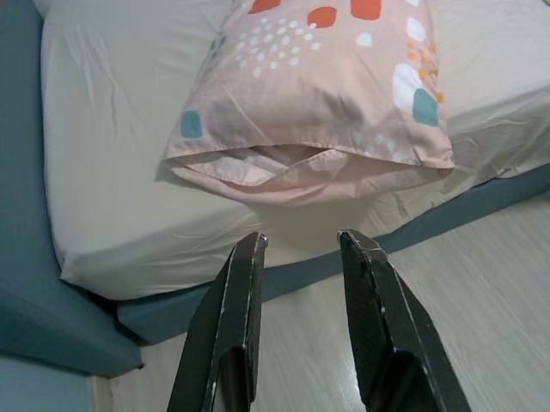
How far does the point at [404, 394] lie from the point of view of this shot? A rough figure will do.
Estimated at 0.07 metres.
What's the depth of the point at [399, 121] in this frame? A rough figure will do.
Approximately 0.47 metres.
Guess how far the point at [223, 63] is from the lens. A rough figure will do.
About 0.53 metres from the camera.
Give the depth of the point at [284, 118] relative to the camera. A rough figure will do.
Depth: 0.49 metres.
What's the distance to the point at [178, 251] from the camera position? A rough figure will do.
About 0.55 metres.
